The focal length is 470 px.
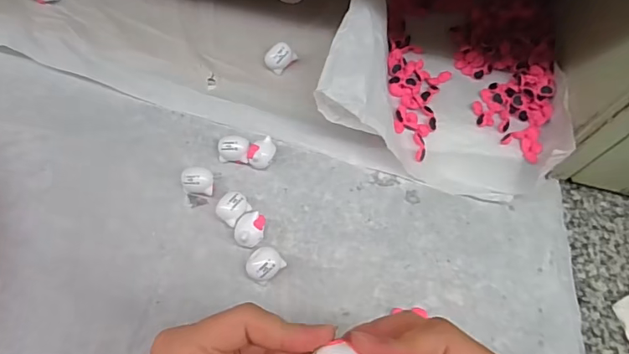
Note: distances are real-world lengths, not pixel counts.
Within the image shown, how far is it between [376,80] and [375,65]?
12 millimetres

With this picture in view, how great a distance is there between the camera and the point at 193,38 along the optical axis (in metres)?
0.41

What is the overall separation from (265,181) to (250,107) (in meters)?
0.07

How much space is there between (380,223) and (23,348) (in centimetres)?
27.4

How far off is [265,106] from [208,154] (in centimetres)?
6.8

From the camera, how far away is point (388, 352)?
0.717 ft

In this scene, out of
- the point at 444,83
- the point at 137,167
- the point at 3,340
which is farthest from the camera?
the point at 444,83

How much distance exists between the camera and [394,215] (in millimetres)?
387

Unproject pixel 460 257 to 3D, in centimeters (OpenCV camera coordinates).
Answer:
(11.1, 6.1, 38.0)

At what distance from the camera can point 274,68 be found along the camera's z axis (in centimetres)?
40.3

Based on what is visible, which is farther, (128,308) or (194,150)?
(194,150)

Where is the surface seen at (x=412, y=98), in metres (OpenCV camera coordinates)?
(0.082, -0.068, 0.409)

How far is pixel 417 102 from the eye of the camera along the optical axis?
0.41 metres

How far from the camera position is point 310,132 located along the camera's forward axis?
0.41m

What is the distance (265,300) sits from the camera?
0.34 meters

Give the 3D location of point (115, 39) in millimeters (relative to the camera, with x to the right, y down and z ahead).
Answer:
(-182, -125, 402)

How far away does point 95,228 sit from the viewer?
347mm

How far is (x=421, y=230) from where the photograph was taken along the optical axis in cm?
38.4

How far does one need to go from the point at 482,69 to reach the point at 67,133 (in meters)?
0.37

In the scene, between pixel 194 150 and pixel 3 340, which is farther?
pixel 194 150

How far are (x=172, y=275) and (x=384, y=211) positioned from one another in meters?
0.17

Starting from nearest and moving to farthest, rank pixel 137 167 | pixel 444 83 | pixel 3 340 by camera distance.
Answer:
1. pixel 3 340
2. pixel 137 167
3. pixel 444 83

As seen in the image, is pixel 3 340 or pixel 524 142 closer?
pixel 3 340
